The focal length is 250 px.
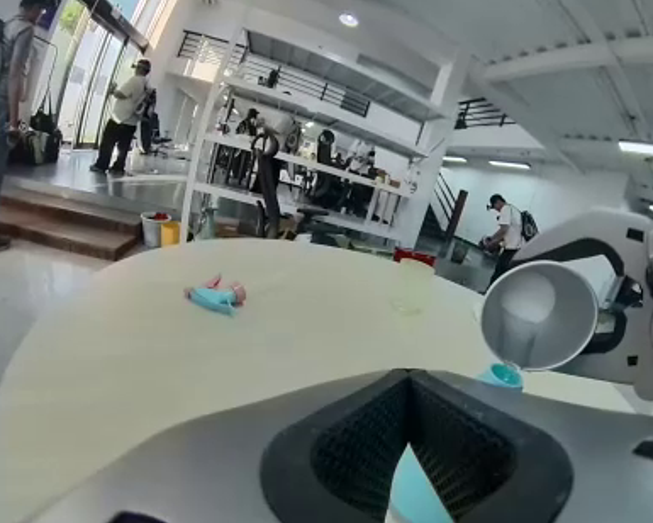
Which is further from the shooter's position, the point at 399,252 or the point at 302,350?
the point at 399,252

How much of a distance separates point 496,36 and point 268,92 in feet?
7.455

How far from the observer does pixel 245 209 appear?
110.80 inches

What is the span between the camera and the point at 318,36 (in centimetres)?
599.5

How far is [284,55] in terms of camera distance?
186.7 cm

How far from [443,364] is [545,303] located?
0.828ft

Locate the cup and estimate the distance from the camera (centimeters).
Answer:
[541,314], 14.6 centimeters

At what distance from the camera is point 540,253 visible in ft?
0.468

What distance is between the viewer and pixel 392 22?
6.454 feet

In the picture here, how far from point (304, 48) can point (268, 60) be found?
0.668 metres

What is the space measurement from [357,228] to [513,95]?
111.59 inches

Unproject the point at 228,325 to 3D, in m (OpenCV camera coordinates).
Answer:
(-0.138, 0.087, 0.360)

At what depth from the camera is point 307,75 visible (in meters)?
2.216

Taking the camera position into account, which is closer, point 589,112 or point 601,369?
point 601,369

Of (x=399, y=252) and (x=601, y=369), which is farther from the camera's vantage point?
(x=399, y=252)

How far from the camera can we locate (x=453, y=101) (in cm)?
227.4

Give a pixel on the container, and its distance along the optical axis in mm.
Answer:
[501, 372], 134 mm

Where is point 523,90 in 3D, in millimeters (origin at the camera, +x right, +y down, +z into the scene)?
(2414, -2282, 2250)

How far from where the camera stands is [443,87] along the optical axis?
2.257 metres
